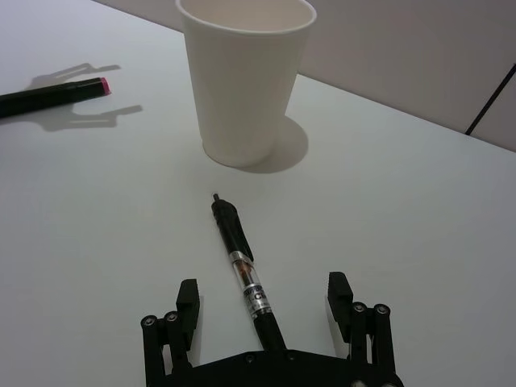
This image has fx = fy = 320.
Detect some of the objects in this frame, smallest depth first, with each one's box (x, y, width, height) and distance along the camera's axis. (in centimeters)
- white paper cup: [176, 0, 140, 167]; 18.6 cm
- black pen: [211, 194, 75, 157]; 20.1 cm
- black marker: [0, 77, 110, 41]; 28.1 cm

